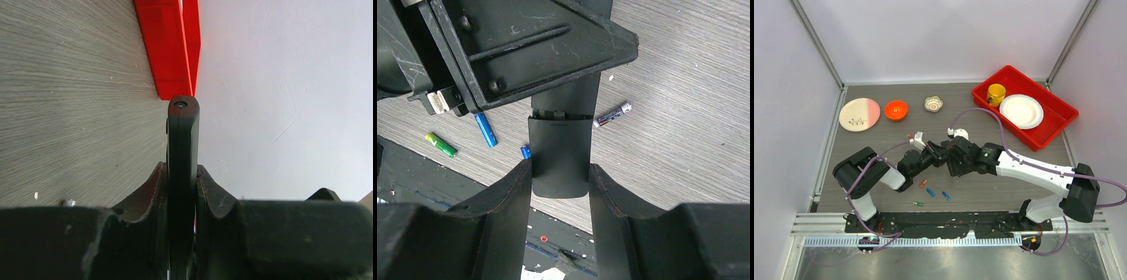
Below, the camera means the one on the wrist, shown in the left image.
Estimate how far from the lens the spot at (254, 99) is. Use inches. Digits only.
26.9

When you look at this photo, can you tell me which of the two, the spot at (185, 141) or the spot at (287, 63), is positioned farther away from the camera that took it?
spot at (287, 63)

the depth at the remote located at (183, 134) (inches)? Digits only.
3.6

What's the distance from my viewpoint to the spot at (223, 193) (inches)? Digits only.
3.7

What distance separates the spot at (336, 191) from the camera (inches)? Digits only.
27.5

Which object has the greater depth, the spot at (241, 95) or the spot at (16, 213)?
spot at (241, 95)

